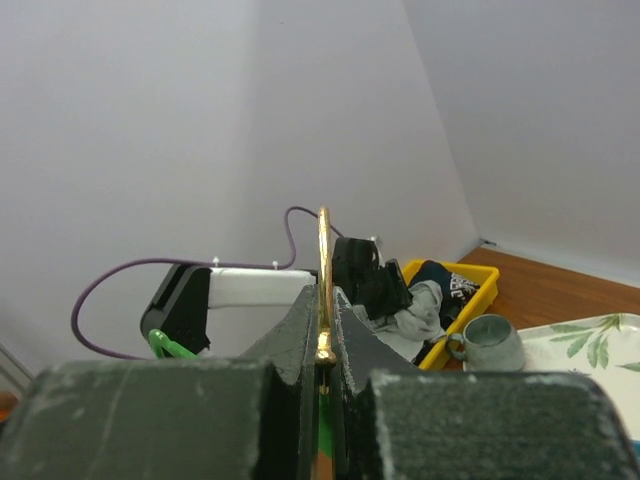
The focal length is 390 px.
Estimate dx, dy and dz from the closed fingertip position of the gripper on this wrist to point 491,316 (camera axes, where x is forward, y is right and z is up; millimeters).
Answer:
(543, 290, -107)

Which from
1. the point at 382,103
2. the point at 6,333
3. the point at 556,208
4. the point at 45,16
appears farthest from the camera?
the point at 382,103

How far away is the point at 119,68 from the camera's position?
0.687 m

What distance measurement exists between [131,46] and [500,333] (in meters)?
0.817

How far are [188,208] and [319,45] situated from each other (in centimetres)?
43.6

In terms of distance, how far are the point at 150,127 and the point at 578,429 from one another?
32.02 inches

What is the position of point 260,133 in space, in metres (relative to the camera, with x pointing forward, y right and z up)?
(0.810, -0.139, 0.232)

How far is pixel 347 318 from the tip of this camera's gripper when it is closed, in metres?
0.043

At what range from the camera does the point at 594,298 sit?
2.452 ft

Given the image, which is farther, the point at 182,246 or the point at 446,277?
the point at 446,277

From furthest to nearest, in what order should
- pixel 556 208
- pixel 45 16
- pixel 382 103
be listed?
pixel 382 103
pixel 556 208
pixel 45 16

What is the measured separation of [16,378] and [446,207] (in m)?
1.004

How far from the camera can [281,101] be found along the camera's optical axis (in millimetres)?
815

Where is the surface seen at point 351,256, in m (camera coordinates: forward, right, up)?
(0.674, 0.040, -0.018)

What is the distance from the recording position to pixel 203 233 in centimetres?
80.2

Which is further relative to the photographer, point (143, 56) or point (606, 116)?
point (143, 56)

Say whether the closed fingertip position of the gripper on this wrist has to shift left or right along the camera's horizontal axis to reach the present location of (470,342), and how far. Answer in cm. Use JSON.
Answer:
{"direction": "right", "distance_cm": 24.4}

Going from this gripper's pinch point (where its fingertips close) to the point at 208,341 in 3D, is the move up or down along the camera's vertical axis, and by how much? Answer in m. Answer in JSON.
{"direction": "down", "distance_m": 0.109}

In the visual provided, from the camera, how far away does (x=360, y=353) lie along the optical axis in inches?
3.24

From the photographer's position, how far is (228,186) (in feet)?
2.638

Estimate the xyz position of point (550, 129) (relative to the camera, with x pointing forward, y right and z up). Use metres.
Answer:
(0.743, 0.424, 0.222)

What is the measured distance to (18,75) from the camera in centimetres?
63.2

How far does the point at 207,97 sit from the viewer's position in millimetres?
755

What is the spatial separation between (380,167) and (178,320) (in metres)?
0.618

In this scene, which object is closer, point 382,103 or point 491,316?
point 491,316

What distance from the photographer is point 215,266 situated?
1.787 ft

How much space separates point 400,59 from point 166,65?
511mm
